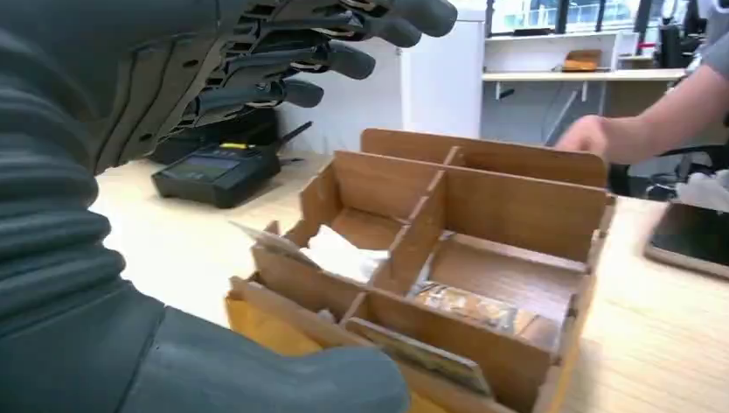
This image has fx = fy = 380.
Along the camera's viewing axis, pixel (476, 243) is 263 mm out.
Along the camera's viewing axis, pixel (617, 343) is 264 mm out.
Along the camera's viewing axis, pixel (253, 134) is 718 mm out.
